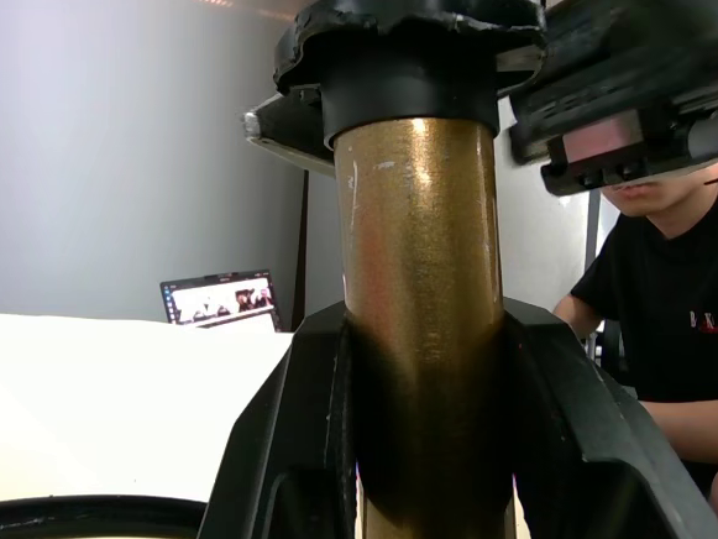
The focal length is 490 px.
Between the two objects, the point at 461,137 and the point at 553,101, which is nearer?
the point at 461,137

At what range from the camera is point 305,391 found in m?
0.066

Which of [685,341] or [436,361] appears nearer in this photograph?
[436,361]

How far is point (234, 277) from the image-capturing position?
3.599 ft

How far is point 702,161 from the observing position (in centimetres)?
9.7

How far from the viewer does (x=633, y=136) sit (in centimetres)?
9.9

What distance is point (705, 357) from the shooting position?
32.57 inches

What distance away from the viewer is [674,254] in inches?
33.44

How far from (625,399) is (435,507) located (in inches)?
1.32

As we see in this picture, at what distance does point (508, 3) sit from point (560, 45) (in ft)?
0.147

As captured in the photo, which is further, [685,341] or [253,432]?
[685,341]

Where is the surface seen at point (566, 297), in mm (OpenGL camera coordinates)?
(422, -57, -971)

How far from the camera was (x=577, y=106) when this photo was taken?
105 millimetres

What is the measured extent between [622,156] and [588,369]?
60 mm

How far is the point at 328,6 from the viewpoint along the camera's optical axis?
0.219ft

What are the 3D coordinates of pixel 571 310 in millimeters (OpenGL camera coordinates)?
(427, -83, -958)

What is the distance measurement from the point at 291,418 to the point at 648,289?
97.5 centimetres
